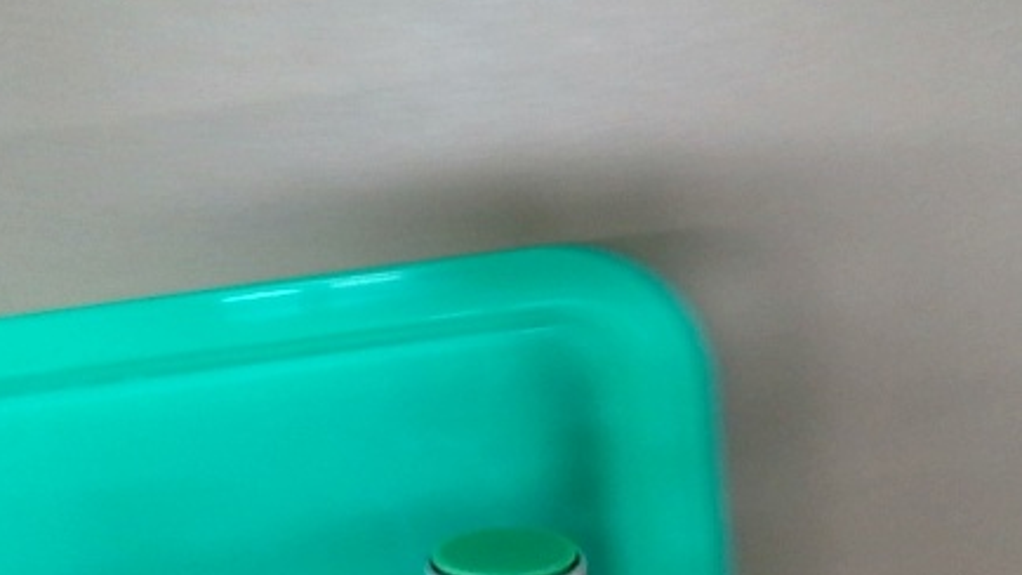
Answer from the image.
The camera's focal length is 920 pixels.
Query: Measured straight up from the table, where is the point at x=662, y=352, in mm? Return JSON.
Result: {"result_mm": 30}
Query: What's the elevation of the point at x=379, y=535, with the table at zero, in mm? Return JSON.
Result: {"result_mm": 0}
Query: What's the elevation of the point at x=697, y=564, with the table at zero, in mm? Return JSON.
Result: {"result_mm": 31}
